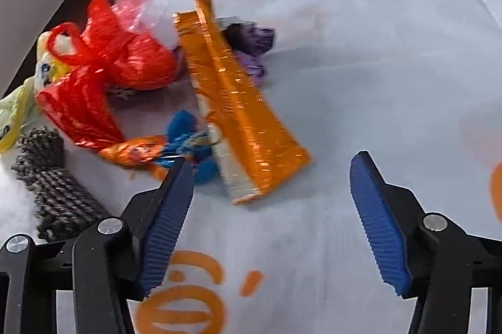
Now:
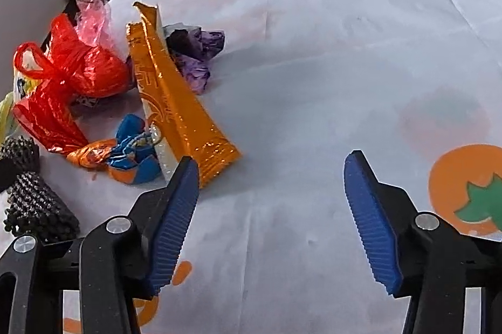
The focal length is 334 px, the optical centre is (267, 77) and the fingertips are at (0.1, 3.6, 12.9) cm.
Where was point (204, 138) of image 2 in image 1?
[273, 140]
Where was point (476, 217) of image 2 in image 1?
out of view
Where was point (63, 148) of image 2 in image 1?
[95, 143]
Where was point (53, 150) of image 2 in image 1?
[82, 144]
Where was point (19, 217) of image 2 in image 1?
[54, 222]
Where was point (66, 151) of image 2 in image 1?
[99, 146]
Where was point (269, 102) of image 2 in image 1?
[327, 105]
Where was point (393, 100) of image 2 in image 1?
[450, 109]
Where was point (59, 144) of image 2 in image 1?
[90, 138]
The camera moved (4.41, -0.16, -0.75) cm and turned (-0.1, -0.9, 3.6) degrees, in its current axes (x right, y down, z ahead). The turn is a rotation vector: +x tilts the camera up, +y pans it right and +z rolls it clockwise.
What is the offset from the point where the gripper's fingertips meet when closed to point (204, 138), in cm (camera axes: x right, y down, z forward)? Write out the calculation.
Match in image 1: (273, 140)
Lens distortion: small
Corrected for the turn = (273, 140) rotated by (0.1, 0.9, -3.6) degrees = (282, 139)
Parallax in x = 282 − 204 = 78 px
Pixels from centre = 282 − 267 = 15 px
Depth = (focal length × move right − pixels from centre × move ahead) / parallax = (334 × 4.41 − 15 × (-0.75)) / 78 = (1472.94 − (-11.25)) / 78 = 1484.19 / 78 = 19.0 cm
Right of the camera ≈ -3.7 cm
Down from the camera ≈ 3.6 cm
From the fingertips = (right, down, depth) − fingertips = (-3.7, 3.6, 19.0) − (0.1, 3.6, 12.9) = (-3.8, 0.0, 6.1) cm
Is that point where the fingertips would close? no
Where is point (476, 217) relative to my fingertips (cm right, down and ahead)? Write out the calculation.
Match in image 1: out of view, so can't triangulate
Estimated depth ≈ 12.5 cm
Right of the camera ≈ 10.0 cm
Down from the camera ≈ 6.7 cm
From the fingertips = (right, down, depth) − fingertips = (10.0, 6.7, 12.5) − (0.1, 3.6, 12.9) = (9.9, 3.1, -0.4) cm
Is that point where the fingertips would close? no
